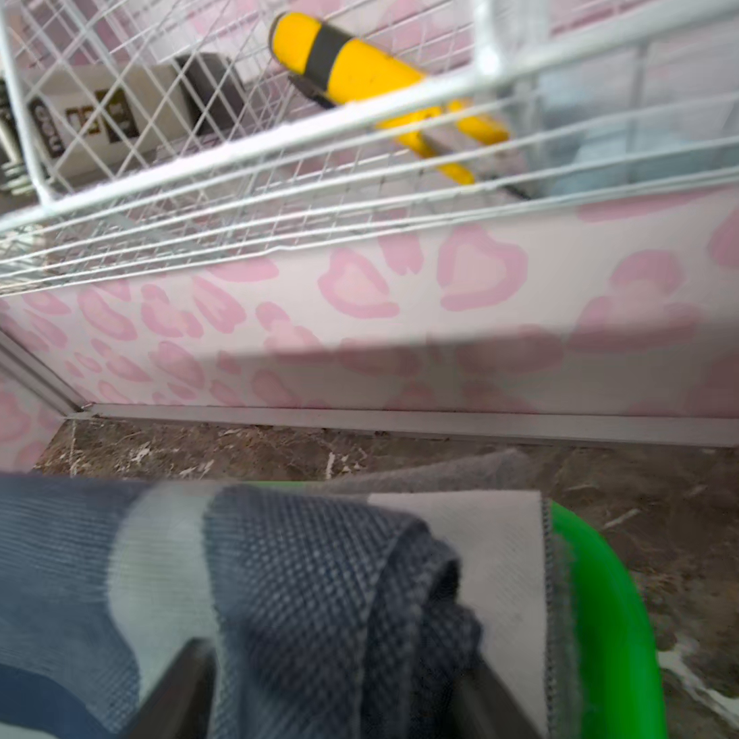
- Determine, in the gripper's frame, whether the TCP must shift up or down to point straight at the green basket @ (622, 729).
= down
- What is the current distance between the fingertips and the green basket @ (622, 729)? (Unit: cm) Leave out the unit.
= 14.2
